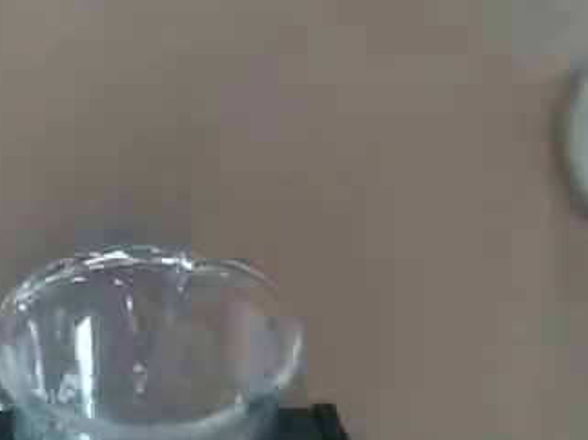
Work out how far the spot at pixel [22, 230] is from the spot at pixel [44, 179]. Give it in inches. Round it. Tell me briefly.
approx 1 inch
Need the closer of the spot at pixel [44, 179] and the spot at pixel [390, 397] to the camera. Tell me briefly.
It looks like the spot at pixel [44, 179] is nearer.
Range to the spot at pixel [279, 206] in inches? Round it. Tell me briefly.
Close to 15 inches.
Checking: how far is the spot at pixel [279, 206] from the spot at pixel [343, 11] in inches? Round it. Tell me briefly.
The distance is about 5 inches.
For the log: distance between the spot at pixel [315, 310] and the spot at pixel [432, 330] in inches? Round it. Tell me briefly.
Just about 3 inches.
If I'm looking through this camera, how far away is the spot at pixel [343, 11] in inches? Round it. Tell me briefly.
Around 16 inches.
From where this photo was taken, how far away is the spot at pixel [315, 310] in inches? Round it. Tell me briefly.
Roughly 15 inches.
